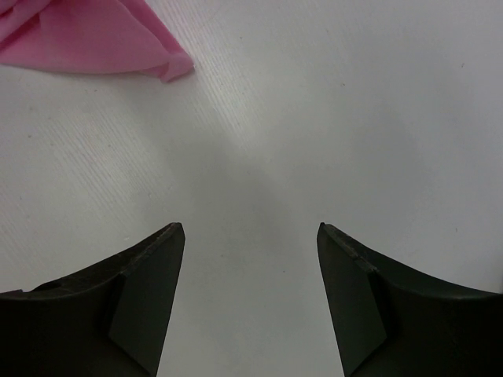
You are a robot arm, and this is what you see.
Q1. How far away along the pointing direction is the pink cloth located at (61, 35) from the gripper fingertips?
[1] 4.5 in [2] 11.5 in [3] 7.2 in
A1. [3] 7.2 in

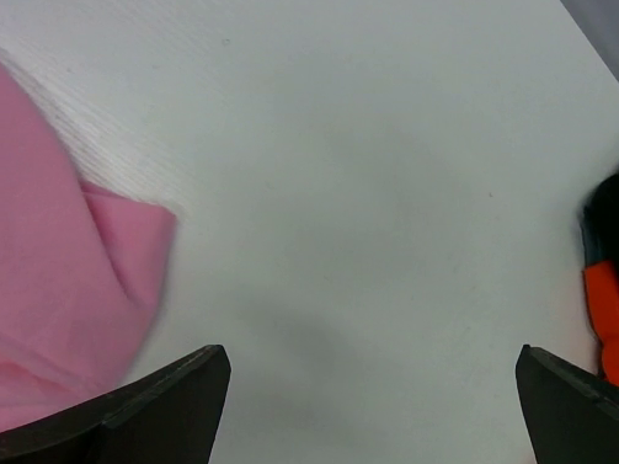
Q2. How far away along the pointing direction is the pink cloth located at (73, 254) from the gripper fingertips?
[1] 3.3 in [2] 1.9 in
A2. [1] 3.3 in

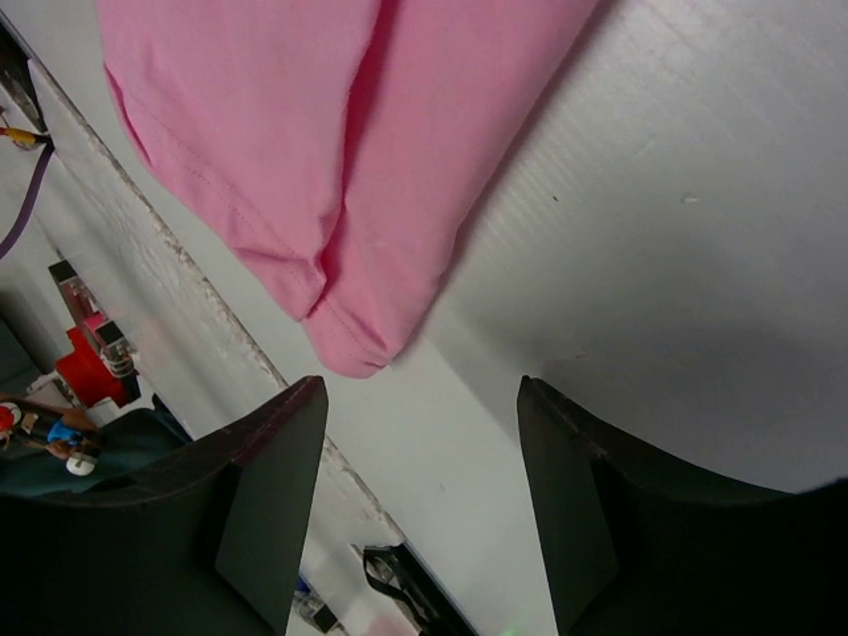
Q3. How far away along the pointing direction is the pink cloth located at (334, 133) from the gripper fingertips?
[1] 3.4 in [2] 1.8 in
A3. [2] 1.8 in

